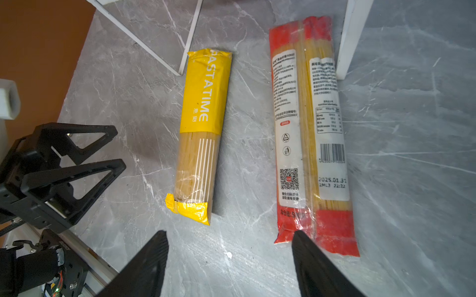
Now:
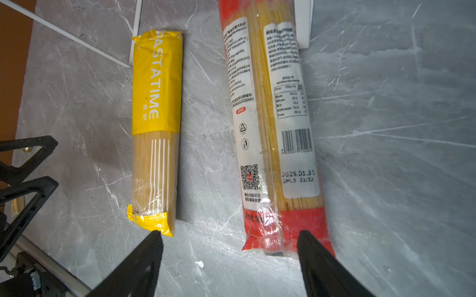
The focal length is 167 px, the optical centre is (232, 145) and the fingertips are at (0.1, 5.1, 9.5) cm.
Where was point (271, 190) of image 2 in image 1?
[308, 191]
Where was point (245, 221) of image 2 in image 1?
[278, 217]
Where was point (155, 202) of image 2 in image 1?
[198, 192]
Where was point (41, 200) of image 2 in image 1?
[112, 178]
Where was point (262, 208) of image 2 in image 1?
[299, 205]
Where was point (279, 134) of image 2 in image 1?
[318, 146]
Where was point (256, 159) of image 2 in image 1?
[296, 164]
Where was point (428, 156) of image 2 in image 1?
[444, 179]
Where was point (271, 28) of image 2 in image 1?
[316, 61]
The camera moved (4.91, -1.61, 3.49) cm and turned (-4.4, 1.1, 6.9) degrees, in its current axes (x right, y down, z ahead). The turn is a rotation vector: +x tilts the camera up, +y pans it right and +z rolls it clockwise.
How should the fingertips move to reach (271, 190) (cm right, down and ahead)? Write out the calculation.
Match in image 1: (308, 191)
Lens distortion: small
With the camera's turn undone = (308, 191) rotated by (4.4, -1.1, -6.9) degrees = (307, 168)
Parallax in x = 307 - 271 = 36 px
Pixels from centre = 307 - 232 = 75 px
Depth = (focal length * move right - pixels from centre * move ahead) / parallax = (167 * 4.91 - 75 * 3.49) / 36 = (819.97 - 261.75) / 36 = 558.22 / 36 = 15.5 cm
Right of the camera ≈ 3.6 cm
Down from the camera ≈ 3.9 cm
From the fingertips = (right, down, depth) - fingertips = (3.6, 3.9, 15.5) - (0.1, 5.1, 9.5) = (3.5, -1.2, 6.0) cm
If I closed now, would that point be between the fingertips? no
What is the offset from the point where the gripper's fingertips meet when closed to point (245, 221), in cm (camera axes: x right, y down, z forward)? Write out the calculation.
Match in image 1: (278, 217)
Lens distortion: small
With the camera's turn undone = (278, 217) rotated by (4.4, -1.1, -6.9) degrees = (281, 196)
Parallax in x = 281 - 245 = 36 px
Pixels from centre = 281 - 232 = 49 px
Depth = (focal length * move right - pixels from centre * move ahead) / parallax = (167 * 4.91 - 49 * 3.49) / 36 = (819.97 - 171.01) / 36 = 648.96 / 36 = 18.0 cm
Right of the camera ≈ 1.3 cm
Down from the camera ≈ 7.7 cm
From the fingertips = (right, down, depth) - fingertips = (1.3, 7.7, 18.0) - (0.1, 5.1, 9.5) = (1.2, 2.6, 8.5) cm
If I closed now, would that point be between the fingertips? no
